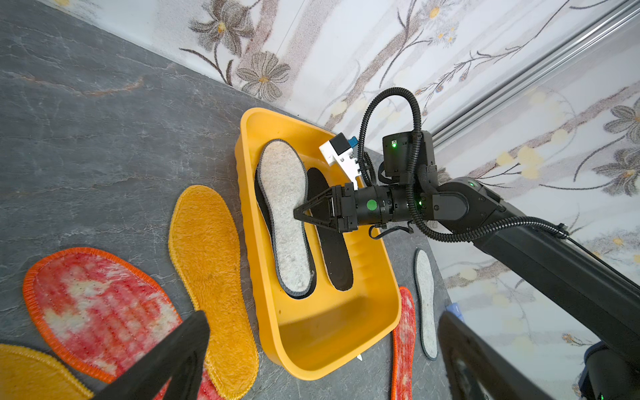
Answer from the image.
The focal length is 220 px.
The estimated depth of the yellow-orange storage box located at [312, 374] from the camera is 23.0 cm.
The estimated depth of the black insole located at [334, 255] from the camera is 40.0 cm.
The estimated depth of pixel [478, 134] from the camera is 73.0 cm.
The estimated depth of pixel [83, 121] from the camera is 25.2 cm.
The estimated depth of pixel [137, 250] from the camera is 23.6 cm.
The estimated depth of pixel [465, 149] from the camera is 74.9 cm.
